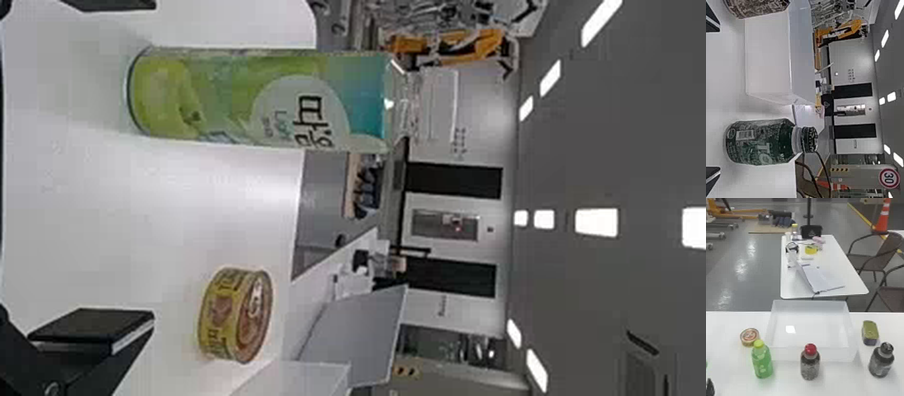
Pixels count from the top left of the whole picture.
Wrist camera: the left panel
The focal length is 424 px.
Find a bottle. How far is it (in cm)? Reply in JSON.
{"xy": [254, 98], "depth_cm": 21.9}
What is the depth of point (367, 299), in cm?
111.1
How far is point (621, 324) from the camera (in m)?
3.92
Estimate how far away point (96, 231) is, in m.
0.23
